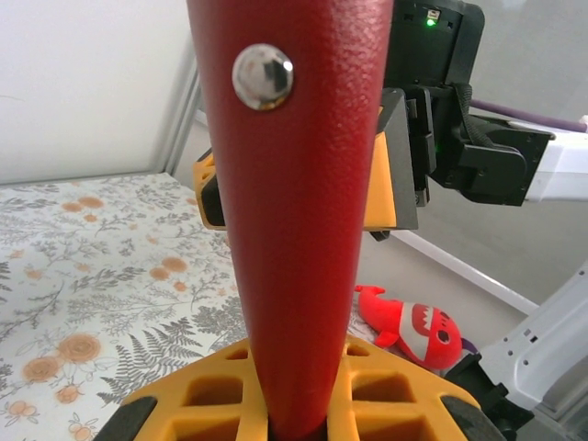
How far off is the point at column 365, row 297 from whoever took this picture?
71.4 centimetres.

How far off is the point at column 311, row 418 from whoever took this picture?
6.0 centimetres.

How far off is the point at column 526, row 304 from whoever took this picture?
72.6 centimetres.

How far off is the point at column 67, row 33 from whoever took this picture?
59.2 centimetres.

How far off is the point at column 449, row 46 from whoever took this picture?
23.1 centimetres.

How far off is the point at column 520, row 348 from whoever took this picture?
39.9 centimetres.

